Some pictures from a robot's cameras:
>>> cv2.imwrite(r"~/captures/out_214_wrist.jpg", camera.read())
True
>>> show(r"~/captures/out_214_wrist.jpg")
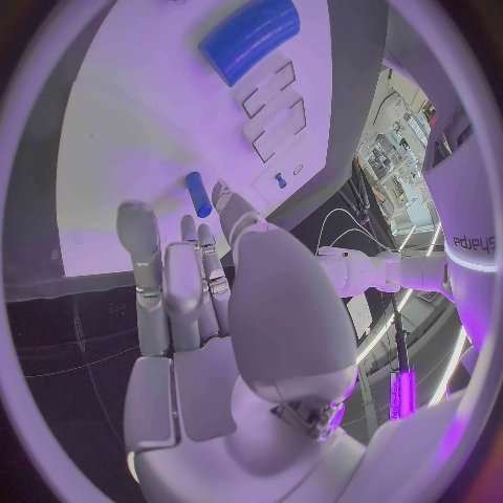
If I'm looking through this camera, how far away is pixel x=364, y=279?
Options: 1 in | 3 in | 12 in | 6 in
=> 12 in
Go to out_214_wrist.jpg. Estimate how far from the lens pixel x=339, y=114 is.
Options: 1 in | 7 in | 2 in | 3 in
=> 7 in
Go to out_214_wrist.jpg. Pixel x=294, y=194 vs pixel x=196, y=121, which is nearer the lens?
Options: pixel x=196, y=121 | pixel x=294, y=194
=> pixel x=196, y=121
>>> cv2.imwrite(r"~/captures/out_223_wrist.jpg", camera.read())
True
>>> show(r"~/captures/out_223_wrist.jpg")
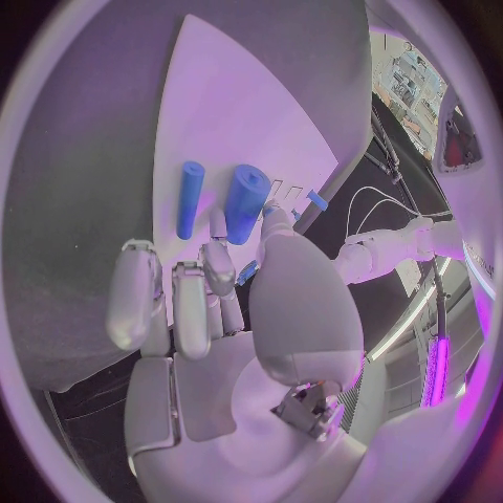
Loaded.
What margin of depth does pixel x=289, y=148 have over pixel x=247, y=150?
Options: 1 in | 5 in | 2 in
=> 1 in
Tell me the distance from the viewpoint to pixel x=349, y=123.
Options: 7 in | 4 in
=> 7 in
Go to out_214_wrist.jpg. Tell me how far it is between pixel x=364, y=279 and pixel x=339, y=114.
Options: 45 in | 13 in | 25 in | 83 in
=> 13 in
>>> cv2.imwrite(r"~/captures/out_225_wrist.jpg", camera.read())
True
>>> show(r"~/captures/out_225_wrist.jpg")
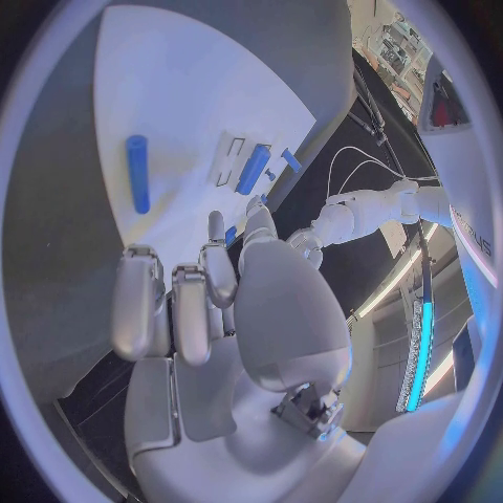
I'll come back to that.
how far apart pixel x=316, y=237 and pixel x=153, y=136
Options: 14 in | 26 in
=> 14 in
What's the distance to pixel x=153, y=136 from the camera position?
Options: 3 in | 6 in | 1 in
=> 3 in
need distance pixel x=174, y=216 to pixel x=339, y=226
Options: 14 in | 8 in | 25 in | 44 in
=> 14 in
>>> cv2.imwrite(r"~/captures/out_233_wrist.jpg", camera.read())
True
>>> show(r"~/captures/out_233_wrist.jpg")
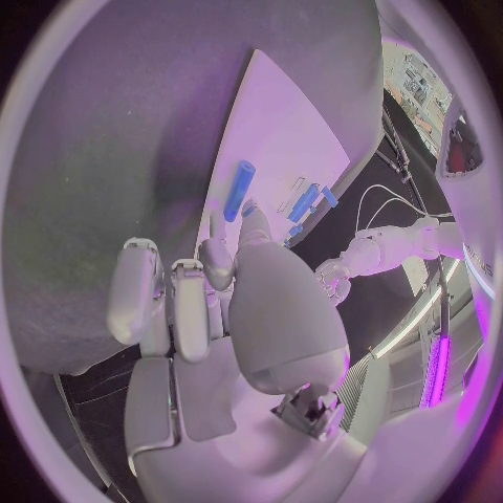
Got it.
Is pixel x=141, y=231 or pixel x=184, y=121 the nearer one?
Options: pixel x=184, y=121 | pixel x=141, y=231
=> pixel x=184, y=121
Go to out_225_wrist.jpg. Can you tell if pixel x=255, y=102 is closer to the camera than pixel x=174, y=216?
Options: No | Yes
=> Yes
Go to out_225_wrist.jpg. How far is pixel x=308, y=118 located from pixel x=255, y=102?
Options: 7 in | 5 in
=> 7 in
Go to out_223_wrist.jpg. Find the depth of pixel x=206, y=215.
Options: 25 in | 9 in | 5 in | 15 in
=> 5 in
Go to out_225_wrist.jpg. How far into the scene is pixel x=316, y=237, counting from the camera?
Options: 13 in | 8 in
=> 13 in
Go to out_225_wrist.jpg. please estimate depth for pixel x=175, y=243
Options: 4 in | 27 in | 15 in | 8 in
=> 8 in
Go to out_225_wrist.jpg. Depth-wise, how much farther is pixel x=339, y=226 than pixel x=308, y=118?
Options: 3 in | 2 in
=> 3 in
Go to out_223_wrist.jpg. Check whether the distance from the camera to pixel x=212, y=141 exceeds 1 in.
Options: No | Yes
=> Yes
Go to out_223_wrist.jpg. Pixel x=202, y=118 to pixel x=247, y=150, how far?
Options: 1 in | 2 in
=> 2 in
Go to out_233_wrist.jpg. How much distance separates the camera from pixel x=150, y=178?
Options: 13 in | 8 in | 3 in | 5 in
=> 3 in
